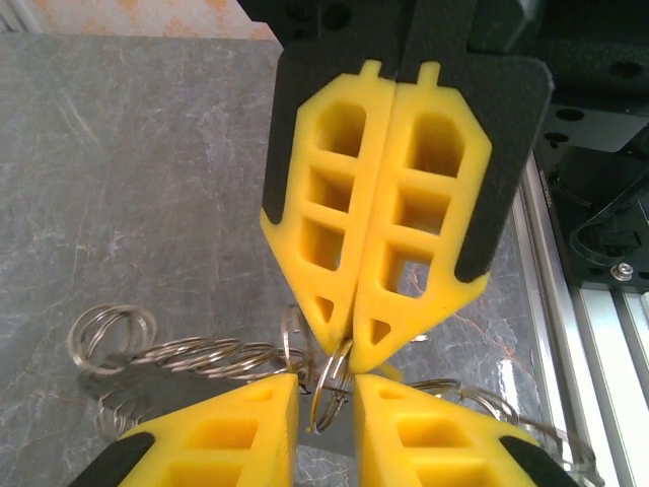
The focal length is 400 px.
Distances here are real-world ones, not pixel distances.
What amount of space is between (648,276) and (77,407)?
41.2cm

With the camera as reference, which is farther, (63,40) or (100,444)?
(63,40)

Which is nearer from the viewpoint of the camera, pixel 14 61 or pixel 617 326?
pixel 617 326

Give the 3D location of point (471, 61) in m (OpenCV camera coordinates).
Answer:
(0.026, -0.032, 0.068)

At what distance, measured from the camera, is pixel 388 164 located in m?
0.078

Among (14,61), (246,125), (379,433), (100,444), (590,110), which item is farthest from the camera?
(14,61)

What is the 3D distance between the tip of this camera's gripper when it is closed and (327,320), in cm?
1.7

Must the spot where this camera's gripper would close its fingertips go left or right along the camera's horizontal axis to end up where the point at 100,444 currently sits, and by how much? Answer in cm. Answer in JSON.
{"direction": "left", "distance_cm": 13.7}

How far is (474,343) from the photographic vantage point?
274 mm

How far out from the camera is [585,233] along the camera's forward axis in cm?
31.2

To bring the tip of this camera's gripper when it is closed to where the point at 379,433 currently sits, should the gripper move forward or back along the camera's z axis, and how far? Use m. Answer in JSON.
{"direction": "back", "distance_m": 0.028}

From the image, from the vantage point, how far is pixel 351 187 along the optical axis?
9.0 cm

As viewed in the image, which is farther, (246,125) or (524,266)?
(246,125)

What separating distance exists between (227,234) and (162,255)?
55 millimetres

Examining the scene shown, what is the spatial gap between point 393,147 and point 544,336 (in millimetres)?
259

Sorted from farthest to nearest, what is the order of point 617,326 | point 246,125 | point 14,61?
point 14,61
point 246,125
point 617,326

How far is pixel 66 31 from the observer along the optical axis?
2.112ft

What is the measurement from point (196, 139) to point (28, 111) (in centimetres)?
22.2

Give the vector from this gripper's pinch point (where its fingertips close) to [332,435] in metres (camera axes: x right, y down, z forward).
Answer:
(0.006, 0.081, 0.148)

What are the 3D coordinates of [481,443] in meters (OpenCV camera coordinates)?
(0.025, 0.031, 0.062)

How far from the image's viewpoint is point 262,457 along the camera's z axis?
0.194ft

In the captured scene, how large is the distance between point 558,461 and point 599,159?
211 millimetres

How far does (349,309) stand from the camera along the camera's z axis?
91 millimetres

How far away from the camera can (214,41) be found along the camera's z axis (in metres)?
0.546

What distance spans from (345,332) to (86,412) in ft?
0.805

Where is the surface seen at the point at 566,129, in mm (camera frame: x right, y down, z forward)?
(69, -32, 110)

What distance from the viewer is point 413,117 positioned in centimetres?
7.5
